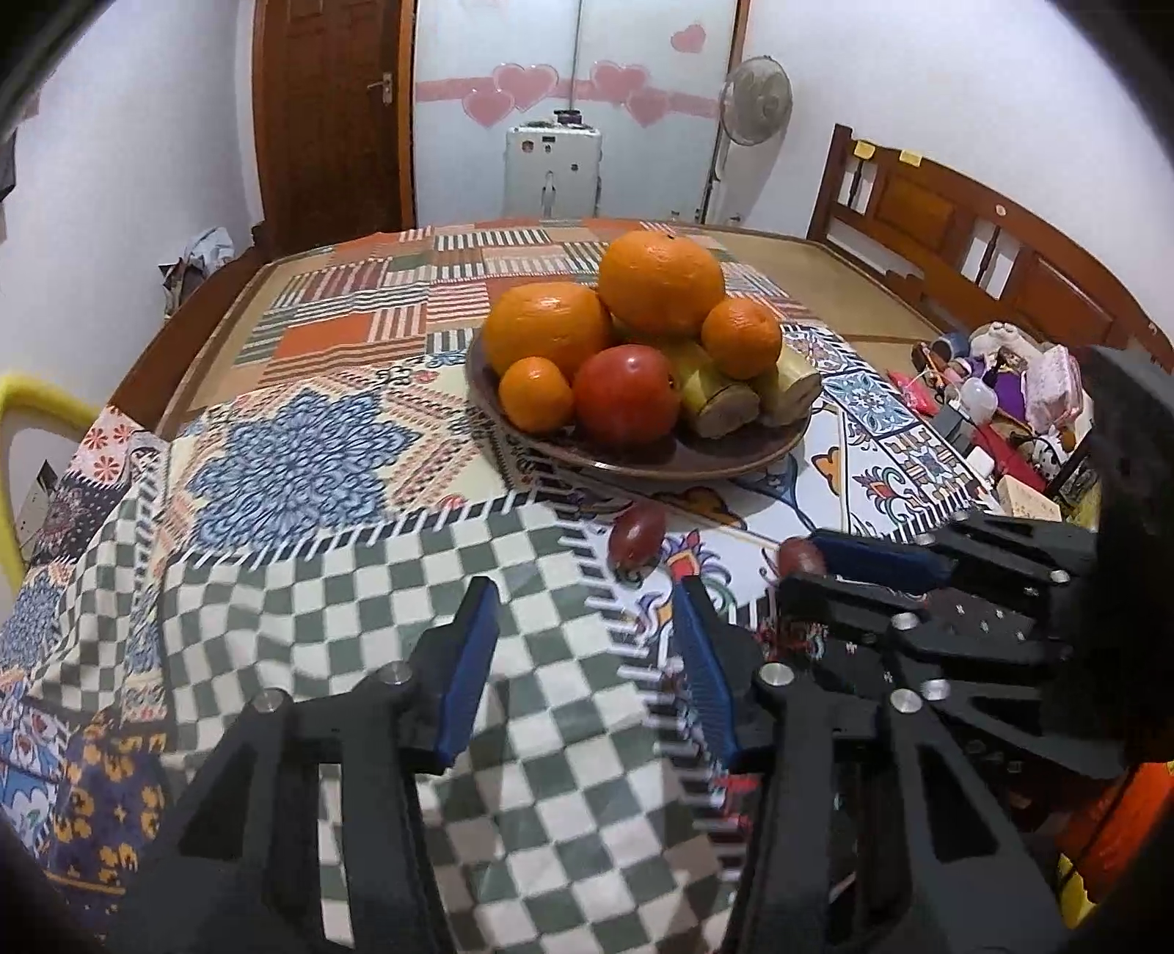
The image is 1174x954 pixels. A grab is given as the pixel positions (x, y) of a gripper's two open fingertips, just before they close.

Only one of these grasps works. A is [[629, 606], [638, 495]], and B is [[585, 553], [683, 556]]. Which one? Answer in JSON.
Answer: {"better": "B", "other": "blocked"}

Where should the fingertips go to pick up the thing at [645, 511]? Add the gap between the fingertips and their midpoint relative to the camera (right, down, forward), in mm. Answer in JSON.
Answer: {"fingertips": [[583, 533], [685, 556]], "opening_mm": 42, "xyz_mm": [18, 29, 180]}

